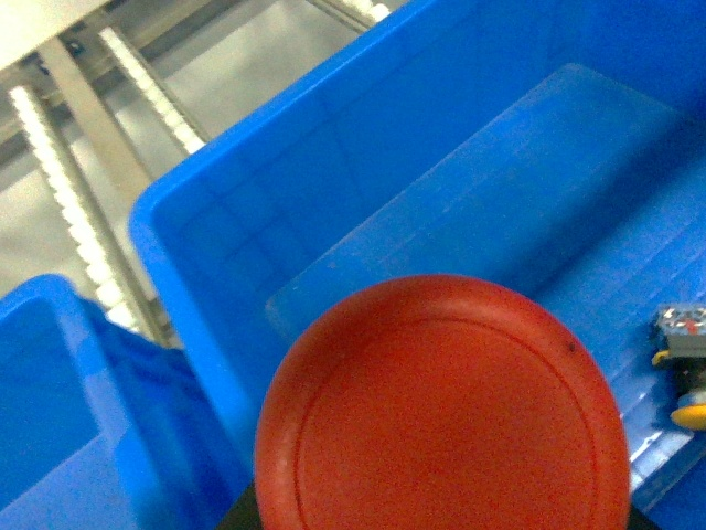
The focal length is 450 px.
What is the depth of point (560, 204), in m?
0.378
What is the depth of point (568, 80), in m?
0.426
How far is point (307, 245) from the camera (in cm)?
37.1
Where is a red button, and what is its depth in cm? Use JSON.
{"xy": [442, 412], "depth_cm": 7.1}
